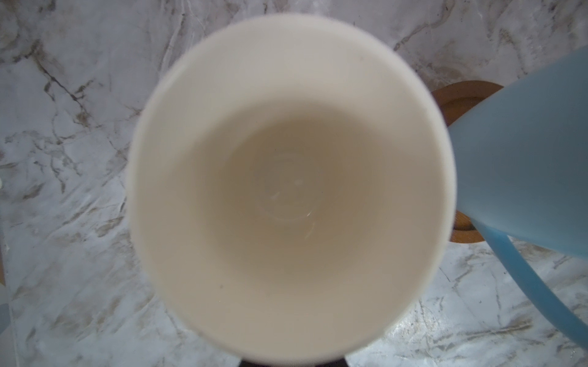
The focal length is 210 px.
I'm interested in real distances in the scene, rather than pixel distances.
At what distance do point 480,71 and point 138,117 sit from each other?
0.268 m

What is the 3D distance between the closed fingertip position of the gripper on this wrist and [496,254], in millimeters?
132

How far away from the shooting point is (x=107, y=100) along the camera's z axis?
16.5 centimetres

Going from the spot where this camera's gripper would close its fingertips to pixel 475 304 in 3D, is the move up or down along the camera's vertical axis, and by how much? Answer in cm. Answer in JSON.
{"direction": "down", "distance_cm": 3.4}

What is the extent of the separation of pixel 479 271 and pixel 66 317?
35.1 centimetres

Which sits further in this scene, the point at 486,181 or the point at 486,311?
the point at 486,311

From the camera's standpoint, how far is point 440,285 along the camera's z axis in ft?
0.550

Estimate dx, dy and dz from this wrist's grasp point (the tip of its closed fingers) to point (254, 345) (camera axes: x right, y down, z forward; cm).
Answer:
(-1.0, -1.0, -3.5)

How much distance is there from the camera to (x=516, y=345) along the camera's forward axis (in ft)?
0.554

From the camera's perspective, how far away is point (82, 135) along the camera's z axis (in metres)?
0.168

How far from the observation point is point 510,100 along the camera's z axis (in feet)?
0.293

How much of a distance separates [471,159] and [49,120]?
0.296m

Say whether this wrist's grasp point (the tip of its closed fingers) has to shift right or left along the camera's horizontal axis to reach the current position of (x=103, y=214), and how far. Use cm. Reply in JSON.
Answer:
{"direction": "left", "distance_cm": 15.5}

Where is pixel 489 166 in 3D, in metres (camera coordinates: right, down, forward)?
(0.091, -0.012, 0.093)

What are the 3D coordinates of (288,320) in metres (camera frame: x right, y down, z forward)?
(-0.001, 0.039, 0.068)

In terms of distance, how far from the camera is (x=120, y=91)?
0.165 metres

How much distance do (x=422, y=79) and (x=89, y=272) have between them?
12.17 inches

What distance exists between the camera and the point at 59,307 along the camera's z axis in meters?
0.179

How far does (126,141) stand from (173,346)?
0.166m

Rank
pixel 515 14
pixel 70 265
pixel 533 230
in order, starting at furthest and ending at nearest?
pixel 70 265 → pixel 515 14 → pixel 533 230

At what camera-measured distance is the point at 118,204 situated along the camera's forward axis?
17.1cm

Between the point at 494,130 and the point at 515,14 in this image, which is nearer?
the point at 494,130

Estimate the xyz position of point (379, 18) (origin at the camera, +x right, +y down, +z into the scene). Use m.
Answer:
(0.068, -0.124, 0.156)

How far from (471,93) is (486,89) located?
0.010 m

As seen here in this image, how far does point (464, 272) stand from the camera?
166 mm

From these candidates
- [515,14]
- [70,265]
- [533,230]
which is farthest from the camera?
[70,265]
